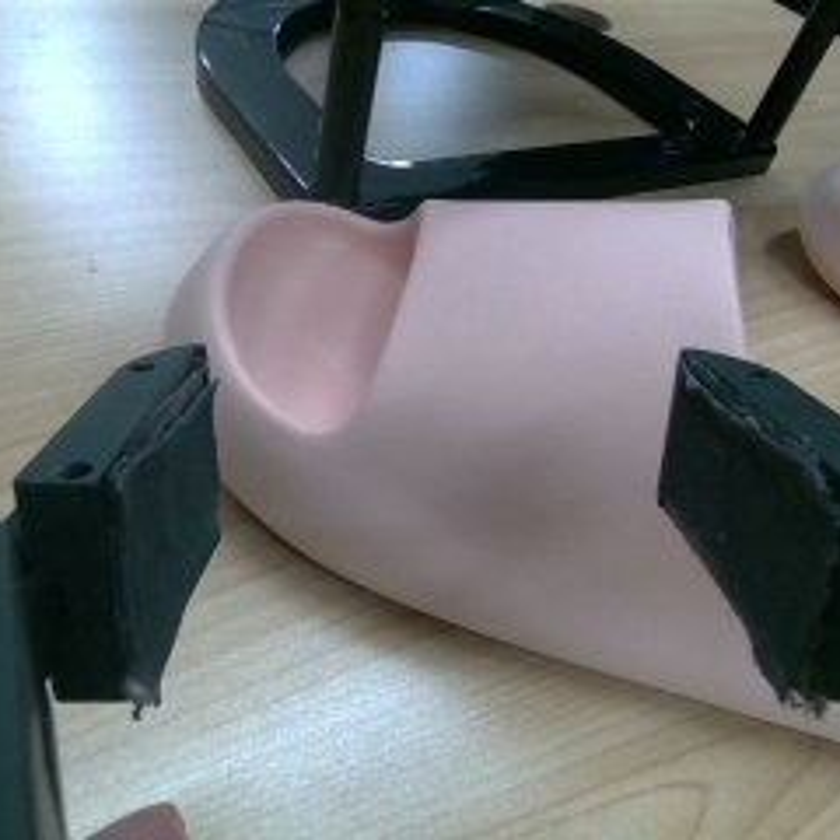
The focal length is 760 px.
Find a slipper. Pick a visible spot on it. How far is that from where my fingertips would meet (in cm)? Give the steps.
Where the fingertips would meet: at (425, 387), depth ~ 10.8 cm
Slipper: at (446, 344), depth ~ 16.2 cm
Forward = object depth - fingertip depth = 16.2 - 10.8 = 5.4 cm
Right of the fingertips ~ 0.7 cm
Down from the fingertips ~ -1.1 cm
Straight-line distance = sqrt(forward**2 + right**2 + down**2) = sqrt(5.4**2 + 0.7**2 + (-1.1)**2) = 5.6 cm
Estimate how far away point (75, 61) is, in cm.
33.3
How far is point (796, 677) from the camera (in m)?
0.08
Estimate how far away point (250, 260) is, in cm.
19.3
